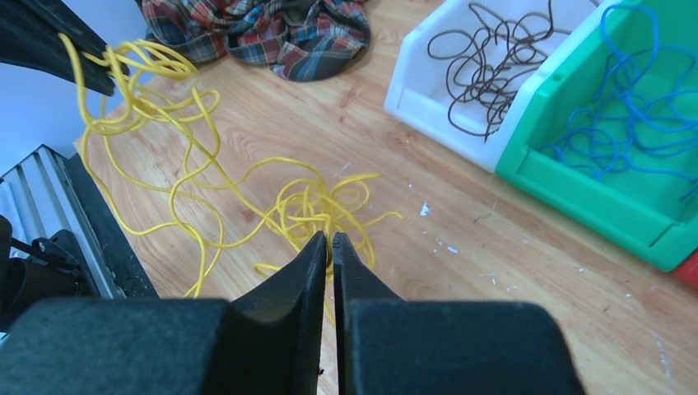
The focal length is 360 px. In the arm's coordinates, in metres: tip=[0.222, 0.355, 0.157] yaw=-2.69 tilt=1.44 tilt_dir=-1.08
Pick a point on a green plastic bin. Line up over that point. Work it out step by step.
Green plastic bin: pixel (629, 206)
Spot straight below the gripper: (392, 321)
Error right in the image ~ 0.160 m
Error up in the image ~ 0.048 m
Image right, in the arm's axes = (cos(yaw), sin(yaw)) = (cos(-2.69), sin(-2.69)) = (-0.900, -0.436)
Image up, in the arm's axes = (-sin(yaw), cos(yaw)) = (0.436, -0.900)
Move = error right * image right + error up * image up = 0.160 * (-0.900, -0.436) + 0.048 * (0.436, -0.900) = (-0.123, -0.113) m
New position = tip + move = (0.222, 0.355) + (-0.123, -0.113) = (0.099, 0.242) m
Length of the move = sqrt((-0.123)**2 + (-0.113)**2) = 0.167 m
Lined up to begin with (within 0.02 m)? 0.167 >= 0.02, so no
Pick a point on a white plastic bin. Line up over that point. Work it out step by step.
White plastic bin: pixel (417, 100)
Spot straight below the gripper: (392, 321)
Error right in the image ~ 0.044 m
Error up in the image ~ 0.173 m
Image right, in the arm's axes = (cos(yaw), sin(yaw)) = (cos(-2.69), sin(-2.69)) = (-0.900, -0.436)
Image up, in the arm's axes = (-sin(yaw), cos(yaw)) = (0.436, -0.900)
Move = error right * image right + error up * image up = 0.044 * (-0.900, -0.436) + 0.173 * (0.436, -0.900) = (0.036, -0.175) m
New position = tip + move = (0.222, 0.355) + (0.036, -0.175) = (0.258, 0.180) m
Length of the move = sqrt(0.036**2 + (-0.175)**2) = 0.179 m
Lined up to begin with (within 0.02 m)? 0.179 >= 0.02, so no
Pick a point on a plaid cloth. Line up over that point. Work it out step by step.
Plaid cloth: pixel (301, 36)
Spot straight below the gripper: (392, 321)
Error right in the image ~ -0.083 m
Error up in the image ~ 0.342 m
Image right, in the arm's axes = (cos(yaw), sin(yaw)) = (cos(-2.69), sin(-2.69)) = (-0.900, -0.436)
Image up, in the arm's axes = (-sin(yaw), cos(yaw)) = (0.436, -0.900)
Move = error right * image right + error up * image up = -0.083 * (-0.900, -0.436) + 0.342 * (0.436, -0.900) = (0.224, -0.272) m
New position = tip + move = (0.222, 0.355) + (0.224, -0.272) = (0.446, 0.083) m
Length of the move = sqrt(0.224**2 + (-0.272)**2) = 0.352 m
Lined up to begin with (within 0.02 m)? 0.352 >= 0.02, so no
